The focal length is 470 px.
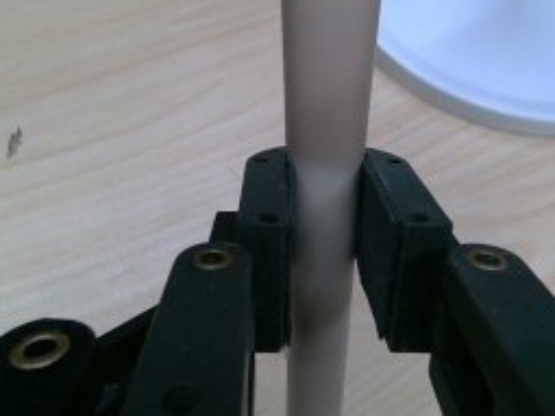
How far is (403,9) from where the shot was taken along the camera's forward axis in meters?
0.244

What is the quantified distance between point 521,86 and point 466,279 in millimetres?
193

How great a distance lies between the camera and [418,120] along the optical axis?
227 millimetres

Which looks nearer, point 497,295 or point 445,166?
point 497,295

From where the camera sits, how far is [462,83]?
224 millimetres

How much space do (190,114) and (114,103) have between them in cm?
3.8

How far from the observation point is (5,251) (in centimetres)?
19.9

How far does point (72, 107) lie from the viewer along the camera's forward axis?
0.749 feet

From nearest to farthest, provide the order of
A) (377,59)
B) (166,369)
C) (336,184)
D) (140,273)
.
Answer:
(166,369) < (336,184) < (140,273) < (377,59)

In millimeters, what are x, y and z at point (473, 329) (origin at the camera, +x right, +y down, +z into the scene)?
(27, 17, 65)

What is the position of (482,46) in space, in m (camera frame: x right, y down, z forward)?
(0.104, -0.082, 0.234)

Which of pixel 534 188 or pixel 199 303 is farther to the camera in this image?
pixel 534 188

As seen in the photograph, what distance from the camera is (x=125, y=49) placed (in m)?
0.244

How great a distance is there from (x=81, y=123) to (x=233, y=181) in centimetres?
8.0

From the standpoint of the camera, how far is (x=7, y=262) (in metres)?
0.197

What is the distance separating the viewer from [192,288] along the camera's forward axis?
0.068 meters

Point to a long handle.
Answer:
(329, 59)

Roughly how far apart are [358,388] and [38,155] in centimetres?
17.1
